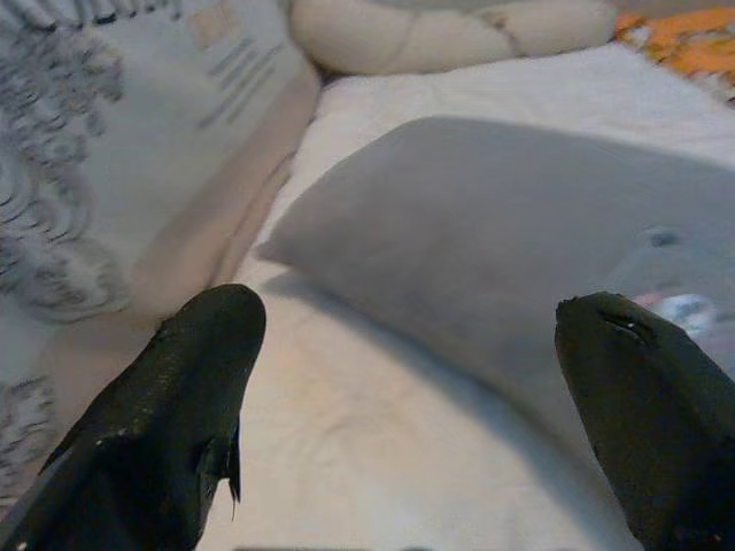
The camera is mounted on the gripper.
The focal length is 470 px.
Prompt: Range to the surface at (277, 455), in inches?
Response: Roughly 13.6 inches.

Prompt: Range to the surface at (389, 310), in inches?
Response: Roughly 14.0 inches.

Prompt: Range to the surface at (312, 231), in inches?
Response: Roughly 16.1 inches.

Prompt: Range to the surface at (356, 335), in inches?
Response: Roughly 16.7 inches.

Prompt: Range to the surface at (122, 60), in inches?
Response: Roughly 18.3 inches.

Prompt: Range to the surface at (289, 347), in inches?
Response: Roughly 16.8 inches.

